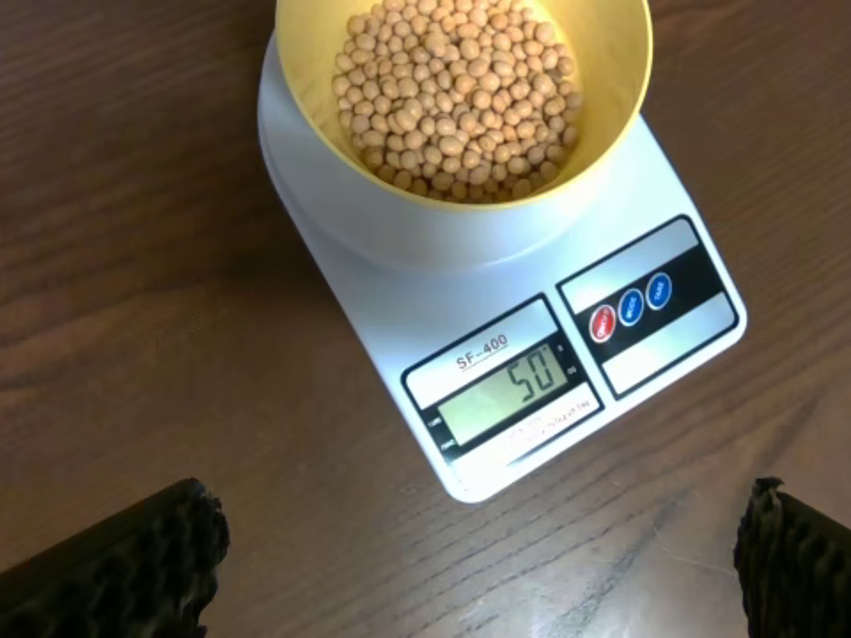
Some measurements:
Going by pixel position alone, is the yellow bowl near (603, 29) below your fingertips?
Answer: No
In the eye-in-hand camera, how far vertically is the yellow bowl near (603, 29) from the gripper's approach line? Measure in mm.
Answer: Up: 76mm
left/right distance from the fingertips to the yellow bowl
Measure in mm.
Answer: Right: 42mm
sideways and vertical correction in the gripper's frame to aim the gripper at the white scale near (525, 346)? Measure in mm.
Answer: Right: 15mm / down: 41mm
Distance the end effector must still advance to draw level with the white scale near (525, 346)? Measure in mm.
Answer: About 136mm
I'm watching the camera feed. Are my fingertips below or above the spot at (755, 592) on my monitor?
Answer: Above
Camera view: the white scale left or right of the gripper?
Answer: Right
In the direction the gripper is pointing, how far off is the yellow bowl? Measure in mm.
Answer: About 161mm
